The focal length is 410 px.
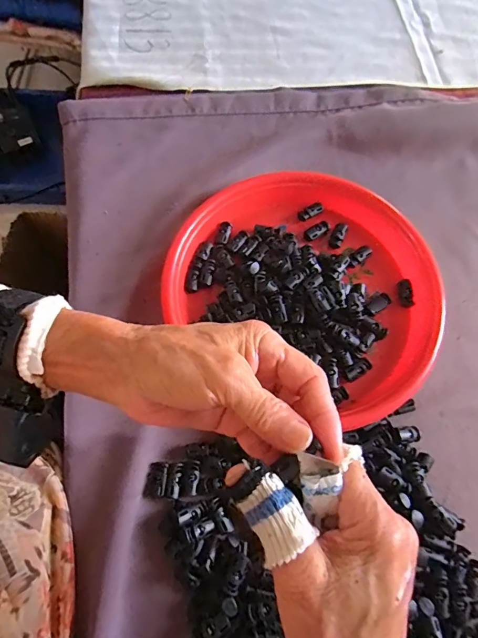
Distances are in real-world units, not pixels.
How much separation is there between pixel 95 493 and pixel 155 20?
57.8 cm

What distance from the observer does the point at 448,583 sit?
31.0 cm

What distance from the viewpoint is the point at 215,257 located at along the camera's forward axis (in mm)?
404

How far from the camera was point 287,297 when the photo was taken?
15.06 inches

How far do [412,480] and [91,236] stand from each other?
0.375 m

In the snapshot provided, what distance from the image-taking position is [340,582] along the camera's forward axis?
0.567 ft

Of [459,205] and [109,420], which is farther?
[459,205]

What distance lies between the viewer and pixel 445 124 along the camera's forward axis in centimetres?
45.3

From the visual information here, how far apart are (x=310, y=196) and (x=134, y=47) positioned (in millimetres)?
322

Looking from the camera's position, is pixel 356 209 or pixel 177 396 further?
pixel 356 209

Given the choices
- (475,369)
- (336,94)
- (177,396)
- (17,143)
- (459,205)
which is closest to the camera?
(177,396)

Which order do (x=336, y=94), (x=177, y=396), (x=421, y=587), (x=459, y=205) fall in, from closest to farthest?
(x=177, y=396), (x=421, y=587), (x=459, y=205), (x=336, y=94)

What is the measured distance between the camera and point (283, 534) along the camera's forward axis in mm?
182

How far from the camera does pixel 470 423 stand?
0.367m

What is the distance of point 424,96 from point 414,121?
60 millimetres

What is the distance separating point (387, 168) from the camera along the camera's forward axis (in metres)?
0.454

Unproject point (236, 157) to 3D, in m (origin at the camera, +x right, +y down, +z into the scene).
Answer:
(-0.003, -0.177, 0.449)

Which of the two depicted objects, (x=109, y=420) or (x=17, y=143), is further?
(x=17, y=143)

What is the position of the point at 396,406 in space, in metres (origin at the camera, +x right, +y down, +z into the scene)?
(0.133, 0.074, 0.344)

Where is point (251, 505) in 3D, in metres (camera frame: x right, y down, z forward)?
(0.006, 0.087, 0.189)

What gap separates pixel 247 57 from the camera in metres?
0.524

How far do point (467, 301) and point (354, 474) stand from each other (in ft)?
0.953

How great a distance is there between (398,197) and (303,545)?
15.33 inches
